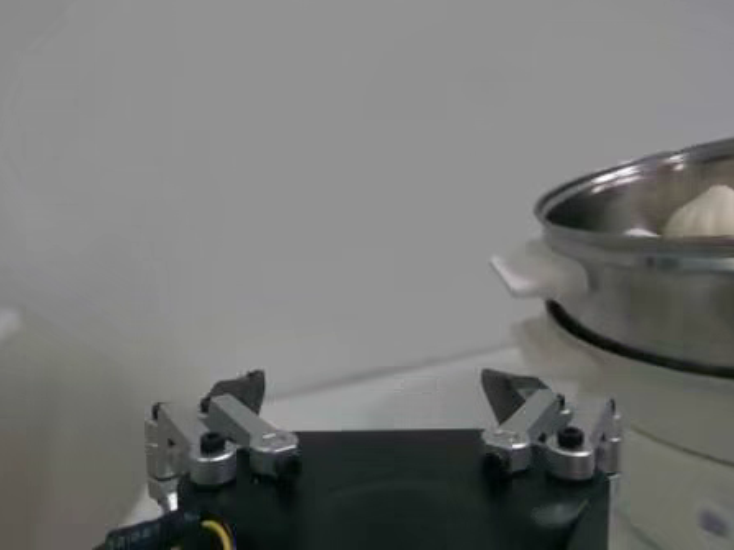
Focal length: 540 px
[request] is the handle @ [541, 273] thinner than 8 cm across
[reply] Yep.
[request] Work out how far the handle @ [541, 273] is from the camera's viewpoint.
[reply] 337 mm from the camera.
